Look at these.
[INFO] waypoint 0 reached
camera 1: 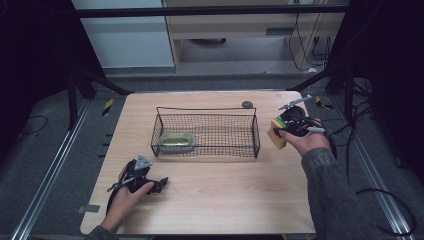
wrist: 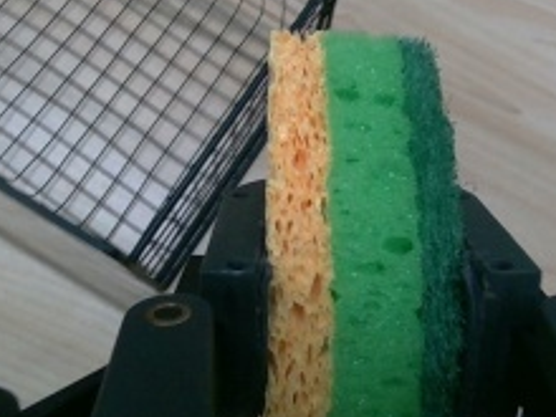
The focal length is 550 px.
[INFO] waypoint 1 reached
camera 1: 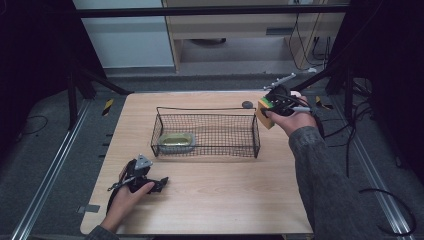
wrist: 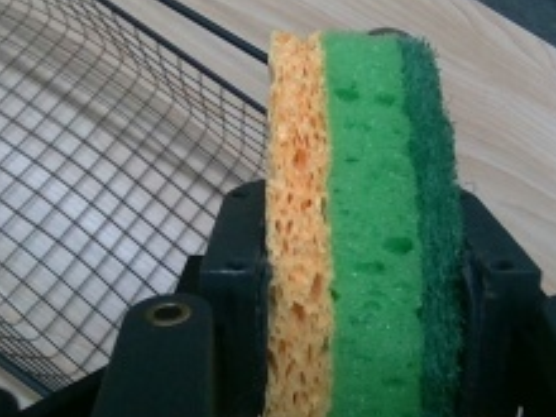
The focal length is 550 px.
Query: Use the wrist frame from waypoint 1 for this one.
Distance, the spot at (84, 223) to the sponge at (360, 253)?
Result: Roughly 9.6 inches in a straight line.
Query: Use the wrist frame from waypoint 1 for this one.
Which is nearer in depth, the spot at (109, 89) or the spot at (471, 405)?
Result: The spot at (471, 405) is nearer.
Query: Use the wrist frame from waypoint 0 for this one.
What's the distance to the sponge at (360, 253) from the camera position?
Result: That's 3.1 inches.
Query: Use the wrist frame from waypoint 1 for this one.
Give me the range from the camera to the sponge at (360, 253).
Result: It's 3.1 inches away.
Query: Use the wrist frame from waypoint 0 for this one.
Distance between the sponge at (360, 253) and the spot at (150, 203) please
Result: Around 7.4 inches.
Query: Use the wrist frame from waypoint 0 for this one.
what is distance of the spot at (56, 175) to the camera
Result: 10.0 inches or so.
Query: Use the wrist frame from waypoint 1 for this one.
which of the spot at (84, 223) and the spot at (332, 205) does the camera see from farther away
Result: The spot at (84, 223), by depth.
